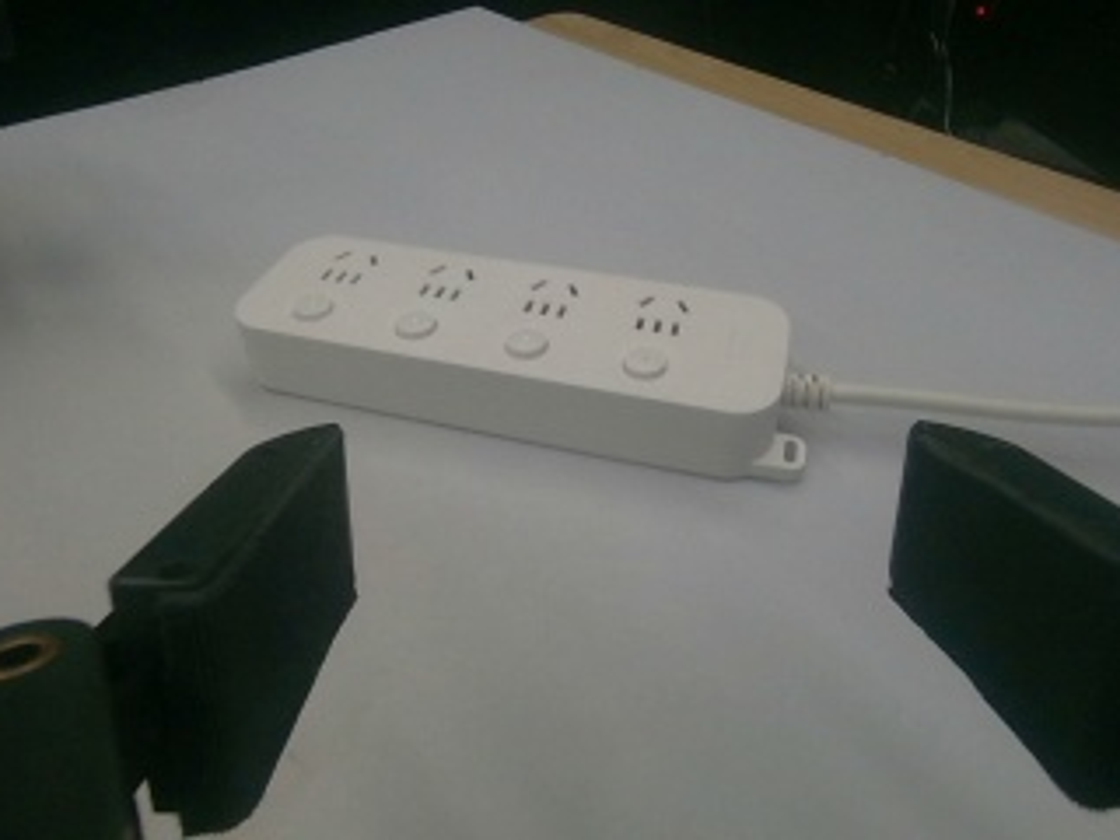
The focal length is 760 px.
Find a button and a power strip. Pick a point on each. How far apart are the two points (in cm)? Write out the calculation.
Button: at (530, 341), depth: about 26.5 cm
Power strip: at (607, 365), depth: about 25.7 cm
Difference in the image plane: about 2.8 cm
Depth difference = 26.5 - 25.7 = 0.8 cm
Straight-line distance = sqrt(difference in the image plane^2 + depth difference^2) = sqrt(2.8^2 + 0.8^2) = 2.9 cm
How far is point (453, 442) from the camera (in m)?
0.276
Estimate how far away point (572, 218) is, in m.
0.391
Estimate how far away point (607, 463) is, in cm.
26.6
